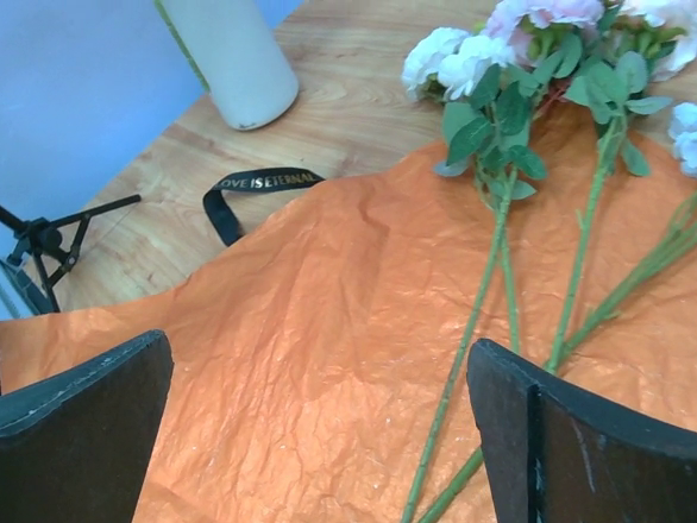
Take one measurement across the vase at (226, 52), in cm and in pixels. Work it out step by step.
Physical size: about 9.3 cm
Edge pixels: (194, 72), (269, 27)
Size in the image = sqrt((269 - 194)^2 + (72 - 27)^2) = 87 px
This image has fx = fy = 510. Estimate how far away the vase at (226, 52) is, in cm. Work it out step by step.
Depth = focal length * physical size / size in the image = 510 * 9.3 / 87 = 54.5 cm
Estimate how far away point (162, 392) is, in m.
0.142
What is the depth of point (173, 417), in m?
0.391
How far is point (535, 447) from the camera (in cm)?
9.6
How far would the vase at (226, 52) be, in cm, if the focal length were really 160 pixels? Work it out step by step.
Depth = focal length * physical size / size in the image = 160 * 9.3 / 87 = 17.1 cm
